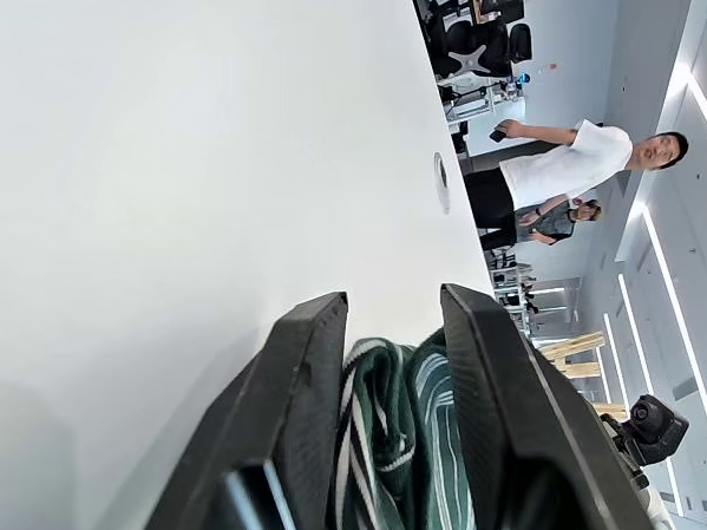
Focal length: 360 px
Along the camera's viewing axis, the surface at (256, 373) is 2.5 in out.
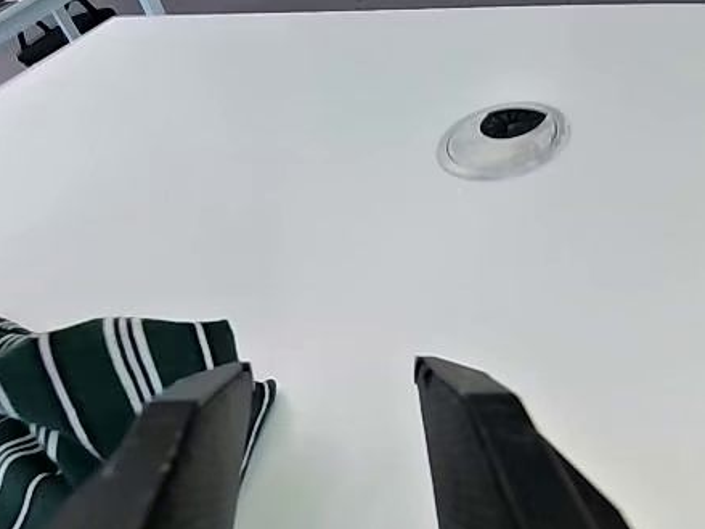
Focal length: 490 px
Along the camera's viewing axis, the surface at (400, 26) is 16.9 in out.
